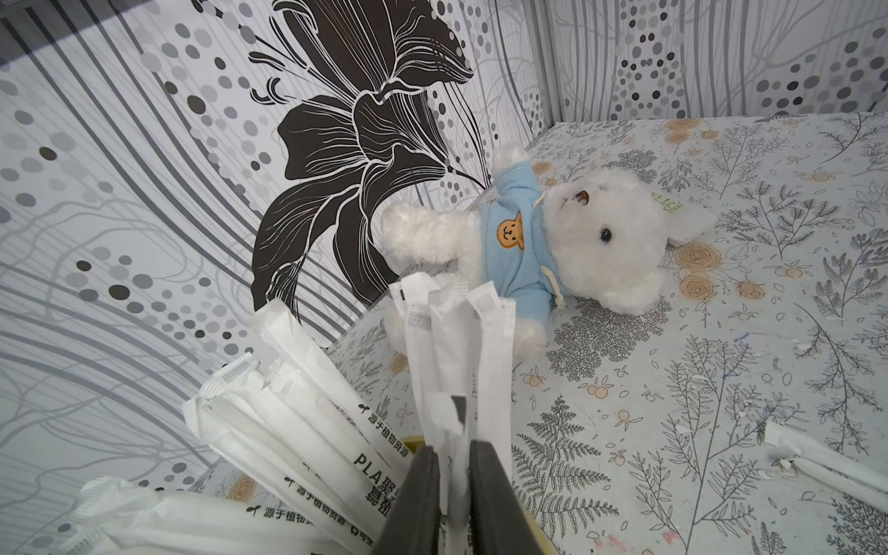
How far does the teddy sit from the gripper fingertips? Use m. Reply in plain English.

0.239 meters in a straight line.

